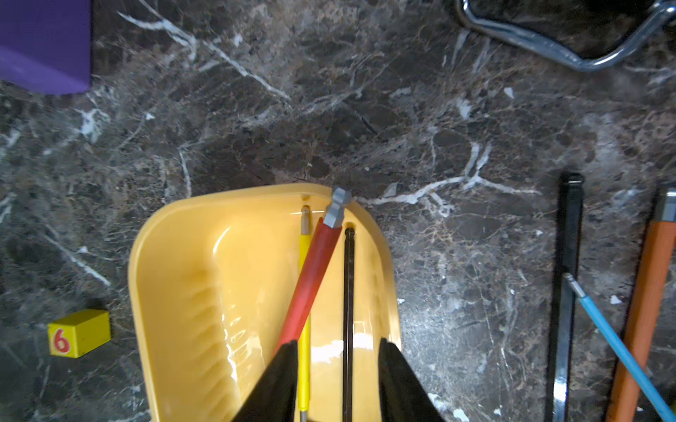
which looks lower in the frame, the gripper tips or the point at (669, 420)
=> the point at (669, 420)
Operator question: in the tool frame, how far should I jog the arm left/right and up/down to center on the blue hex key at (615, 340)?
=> 7.4 inches right, then 2.1 inches down
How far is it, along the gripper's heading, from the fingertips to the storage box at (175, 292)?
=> 2.8 inches
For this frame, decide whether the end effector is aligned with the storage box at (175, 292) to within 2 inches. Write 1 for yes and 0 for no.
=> 0
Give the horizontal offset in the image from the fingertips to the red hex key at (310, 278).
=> 0.6 inches left
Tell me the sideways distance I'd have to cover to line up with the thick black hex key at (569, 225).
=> 6.5 inches right
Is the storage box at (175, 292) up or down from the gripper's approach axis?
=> down
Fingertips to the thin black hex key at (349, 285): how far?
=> 3.9 inches
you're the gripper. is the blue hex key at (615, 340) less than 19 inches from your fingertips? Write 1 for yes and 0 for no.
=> 1
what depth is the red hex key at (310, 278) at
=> 5.5 inches
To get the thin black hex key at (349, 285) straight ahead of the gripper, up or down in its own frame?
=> down
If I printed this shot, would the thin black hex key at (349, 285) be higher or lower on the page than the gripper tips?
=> higher
